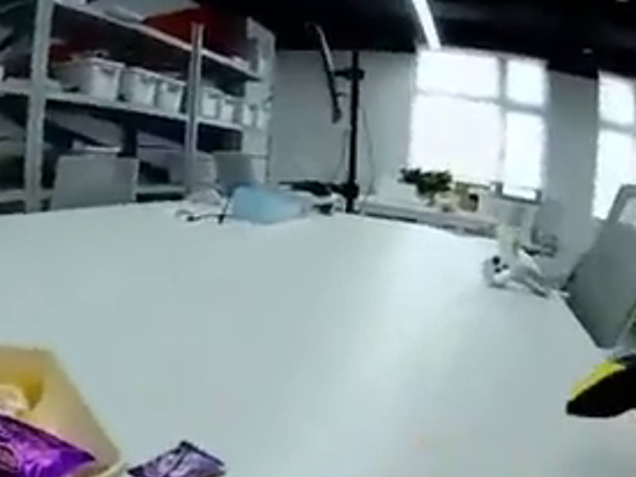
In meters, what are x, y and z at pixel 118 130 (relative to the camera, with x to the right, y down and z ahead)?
(-1.439, -0.838, 3.352)

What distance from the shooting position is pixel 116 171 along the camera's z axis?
7.903ft

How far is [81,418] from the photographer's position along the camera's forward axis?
0.603 ft

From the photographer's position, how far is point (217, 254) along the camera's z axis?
0.753 meters

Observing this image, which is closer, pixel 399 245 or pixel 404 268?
pixel 404 268

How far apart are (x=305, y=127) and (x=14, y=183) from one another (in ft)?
11.337

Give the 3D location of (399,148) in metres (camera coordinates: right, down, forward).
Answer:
(0.980, -1.036, 5.570)

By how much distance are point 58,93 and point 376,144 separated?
3.994 meters

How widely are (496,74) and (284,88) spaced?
8.260ft

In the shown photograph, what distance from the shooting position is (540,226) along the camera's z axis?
5.155m

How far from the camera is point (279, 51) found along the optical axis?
545.8 centimetres

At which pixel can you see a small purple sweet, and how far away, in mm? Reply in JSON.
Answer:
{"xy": [173, 471], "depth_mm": 188}

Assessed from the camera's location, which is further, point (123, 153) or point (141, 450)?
point (123, 153)

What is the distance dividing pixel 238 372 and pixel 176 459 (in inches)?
5.24

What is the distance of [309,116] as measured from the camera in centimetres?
539.9

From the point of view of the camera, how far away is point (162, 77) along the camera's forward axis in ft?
10.040

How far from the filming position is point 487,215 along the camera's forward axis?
3.552 meters

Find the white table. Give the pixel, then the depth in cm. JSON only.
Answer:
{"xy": [404, 362], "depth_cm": 39.3}

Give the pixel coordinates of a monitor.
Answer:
[632, 256]

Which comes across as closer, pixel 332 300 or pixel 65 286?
pixel 65 286
